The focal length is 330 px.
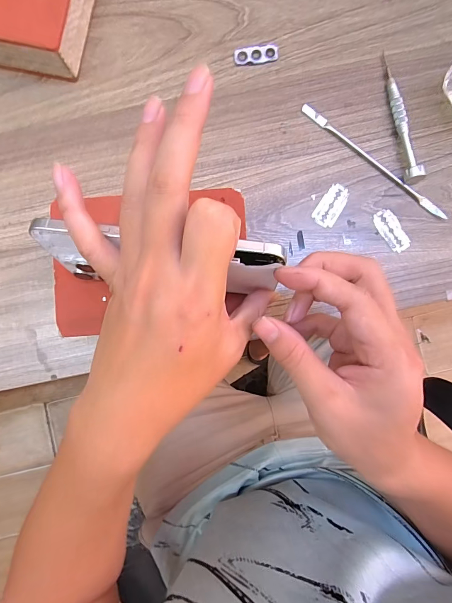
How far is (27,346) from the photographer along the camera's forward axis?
1.030 feet

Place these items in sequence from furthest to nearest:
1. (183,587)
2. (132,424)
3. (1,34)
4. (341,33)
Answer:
(341,33) > (1,34) > (183,587) > (132,424)

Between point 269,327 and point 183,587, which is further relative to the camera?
point 183,587

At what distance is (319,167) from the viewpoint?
0.318m

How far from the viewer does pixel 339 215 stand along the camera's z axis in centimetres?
31.3

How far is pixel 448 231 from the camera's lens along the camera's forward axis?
31.1 cm

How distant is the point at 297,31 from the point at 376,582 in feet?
1.615

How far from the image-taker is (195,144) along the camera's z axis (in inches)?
6.54

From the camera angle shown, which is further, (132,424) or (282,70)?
(282,70)

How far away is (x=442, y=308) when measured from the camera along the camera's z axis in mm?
1040

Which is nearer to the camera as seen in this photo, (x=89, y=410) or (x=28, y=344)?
(x=89, y=410)

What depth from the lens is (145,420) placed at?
18.9 centimetres

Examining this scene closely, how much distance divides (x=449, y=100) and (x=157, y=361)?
36.4 centimetres

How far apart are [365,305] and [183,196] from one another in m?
0.120

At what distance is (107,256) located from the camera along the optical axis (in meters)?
0.195

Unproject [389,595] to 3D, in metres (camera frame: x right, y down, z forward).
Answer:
(0.126, 0.226, 0.249)

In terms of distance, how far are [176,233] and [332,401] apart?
0.436 ft

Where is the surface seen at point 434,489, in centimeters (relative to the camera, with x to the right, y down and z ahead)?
(15.0, 13.5, 23.3)

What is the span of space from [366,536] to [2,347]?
0.373 meters

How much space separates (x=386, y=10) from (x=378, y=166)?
158mm

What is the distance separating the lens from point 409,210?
1.023 feet

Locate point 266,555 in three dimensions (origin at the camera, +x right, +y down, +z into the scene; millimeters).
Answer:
(33, 207, 266)

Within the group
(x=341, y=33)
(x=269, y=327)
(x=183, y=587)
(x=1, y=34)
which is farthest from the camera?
(x=341, y=33)
